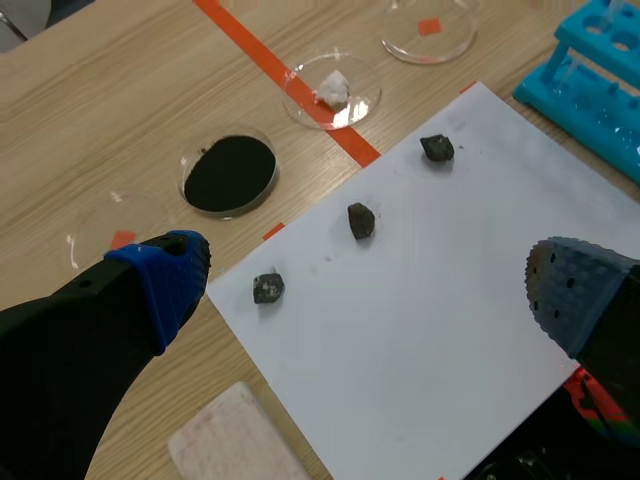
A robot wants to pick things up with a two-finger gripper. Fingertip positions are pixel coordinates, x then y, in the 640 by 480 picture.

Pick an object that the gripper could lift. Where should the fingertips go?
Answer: [[335, 227], [388, 222]]

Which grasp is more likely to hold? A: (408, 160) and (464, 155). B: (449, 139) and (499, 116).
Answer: A

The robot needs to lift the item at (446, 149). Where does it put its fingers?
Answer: [[405, 147], [465, 160]]

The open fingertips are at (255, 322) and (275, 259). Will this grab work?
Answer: Yes

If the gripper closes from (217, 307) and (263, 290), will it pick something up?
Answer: No

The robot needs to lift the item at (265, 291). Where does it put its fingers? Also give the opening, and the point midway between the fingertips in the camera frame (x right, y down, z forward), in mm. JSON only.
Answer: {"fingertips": [[261, 268], [279, 314]], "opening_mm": 39, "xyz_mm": [-40, 32, 292]}

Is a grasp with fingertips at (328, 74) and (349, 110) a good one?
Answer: Yes

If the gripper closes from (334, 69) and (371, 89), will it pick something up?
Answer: No

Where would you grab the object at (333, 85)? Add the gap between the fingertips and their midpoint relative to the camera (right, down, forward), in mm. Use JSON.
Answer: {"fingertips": [[305, 97], [360, 91]], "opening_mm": 51, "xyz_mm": [8, -140, 360]}

